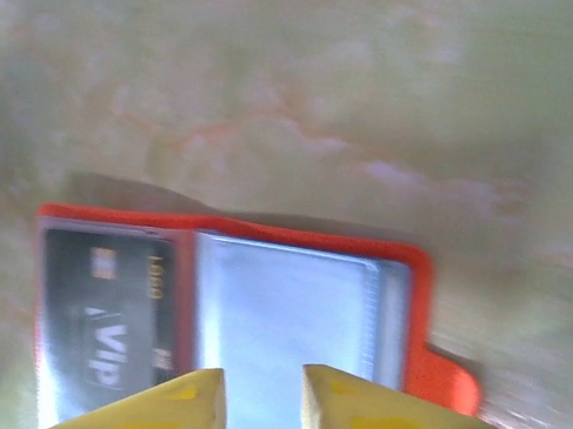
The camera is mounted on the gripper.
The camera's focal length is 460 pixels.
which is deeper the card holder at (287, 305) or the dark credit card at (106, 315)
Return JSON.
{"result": "dark credit card"}
